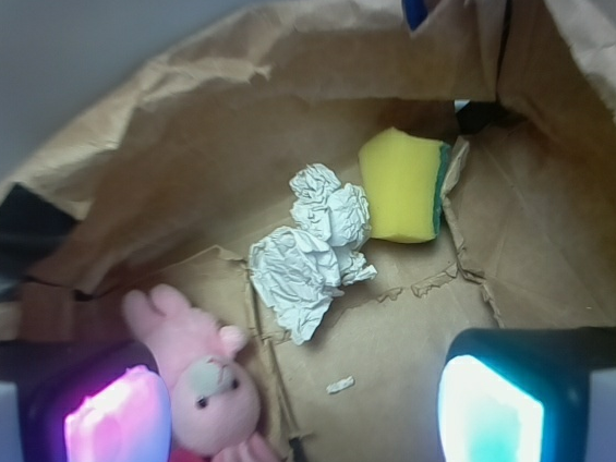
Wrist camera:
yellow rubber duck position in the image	yellow rubber duck not found
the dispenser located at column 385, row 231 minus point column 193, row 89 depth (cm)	no dispenser in view
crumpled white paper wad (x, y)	column 313, row 247
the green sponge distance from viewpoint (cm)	17.1
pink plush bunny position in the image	column 212, row 392
